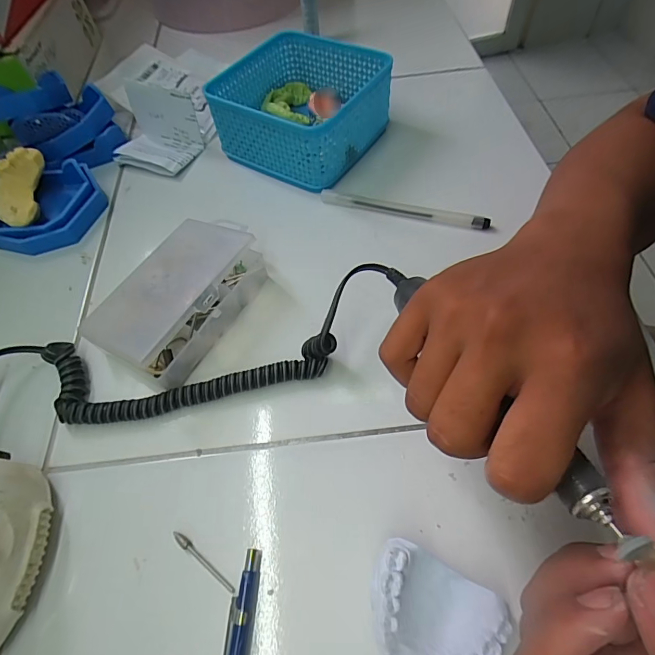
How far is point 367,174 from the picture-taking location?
385mm

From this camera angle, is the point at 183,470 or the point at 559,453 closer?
the point at 559,453

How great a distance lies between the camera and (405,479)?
0.777ft

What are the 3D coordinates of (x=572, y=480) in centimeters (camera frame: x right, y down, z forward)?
(8.2, 5.2, 13.7)

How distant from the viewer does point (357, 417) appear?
0.258 meters

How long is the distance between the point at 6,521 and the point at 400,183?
0.381 m

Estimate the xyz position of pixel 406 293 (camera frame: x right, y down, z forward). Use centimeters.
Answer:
(4.6, -2.0, 23.4)

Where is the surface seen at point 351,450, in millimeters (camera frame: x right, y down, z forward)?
(15, 75, 249)

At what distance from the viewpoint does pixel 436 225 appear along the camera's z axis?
13.28 inches

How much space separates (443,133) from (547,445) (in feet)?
1.199

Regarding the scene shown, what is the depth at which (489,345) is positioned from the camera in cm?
14.9

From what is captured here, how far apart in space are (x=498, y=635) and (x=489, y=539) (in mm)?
43

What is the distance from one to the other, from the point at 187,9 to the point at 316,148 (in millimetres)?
521

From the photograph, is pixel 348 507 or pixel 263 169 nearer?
pixel 348 507

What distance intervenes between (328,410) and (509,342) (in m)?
0.140

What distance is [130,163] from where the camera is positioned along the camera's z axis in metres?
0.396

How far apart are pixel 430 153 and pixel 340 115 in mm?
120

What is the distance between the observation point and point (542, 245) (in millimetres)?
192

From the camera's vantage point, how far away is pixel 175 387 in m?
0.267

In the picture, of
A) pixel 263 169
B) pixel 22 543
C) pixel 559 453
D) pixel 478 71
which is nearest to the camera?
pixel 559 453

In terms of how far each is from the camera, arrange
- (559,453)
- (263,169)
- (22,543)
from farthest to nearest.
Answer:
1. (263,169)
2. (22,543)
3. (559,453)

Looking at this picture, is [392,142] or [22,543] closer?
[22,543]

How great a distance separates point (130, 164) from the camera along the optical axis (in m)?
0.396
